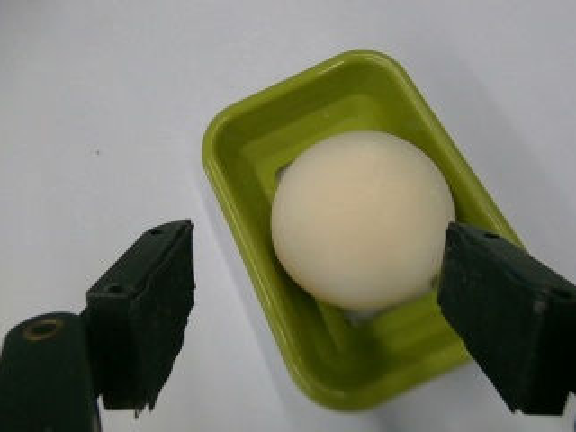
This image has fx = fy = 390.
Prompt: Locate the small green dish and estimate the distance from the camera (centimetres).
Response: (243, 135), 17.6cm

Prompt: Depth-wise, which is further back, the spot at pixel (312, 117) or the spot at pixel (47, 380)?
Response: spot at pixel (312, 117)

